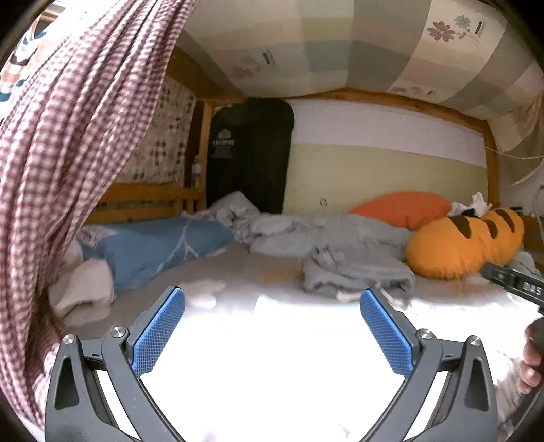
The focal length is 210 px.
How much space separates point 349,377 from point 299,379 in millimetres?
62

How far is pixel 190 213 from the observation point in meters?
1.152

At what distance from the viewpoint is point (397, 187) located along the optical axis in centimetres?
101.4

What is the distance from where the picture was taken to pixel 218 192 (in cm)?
122.8

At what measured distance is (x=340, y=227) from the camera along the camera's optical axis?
2.799 ft

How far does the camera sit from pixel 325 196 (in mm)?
1127

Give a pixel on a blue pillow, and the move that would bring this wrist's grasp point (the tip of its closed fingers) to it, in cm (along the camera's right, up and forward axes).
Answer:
(159, 248), offset (-30.7, -2.4, 38.7)

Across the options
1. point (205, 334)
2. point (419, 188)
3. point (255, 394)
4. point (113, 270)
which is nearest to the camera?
point (255, 394)

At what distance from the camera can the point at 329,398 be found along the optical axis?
0.162m

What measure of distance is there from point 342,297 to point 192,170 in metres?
1.097

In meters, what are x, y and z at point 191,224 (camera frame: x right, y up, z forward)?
(-0.308, 0.010, 0.769)

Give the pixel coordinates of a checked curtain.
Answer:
(68, 143)

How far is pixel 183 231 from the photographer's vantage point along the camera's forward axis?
2.211 ft

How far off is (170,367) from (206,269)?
1.256 ft

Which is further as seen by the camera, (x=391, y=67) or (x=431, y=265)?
(x=391, y=67)

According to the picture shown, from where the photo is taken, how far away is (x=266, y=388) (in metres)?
0.183

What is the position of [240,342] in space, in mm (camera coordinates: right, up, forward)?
(-43, -166, 266)

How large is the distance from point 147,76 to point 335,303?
51.5 centimetres

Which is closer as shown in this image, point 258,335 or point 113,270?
point 258,335
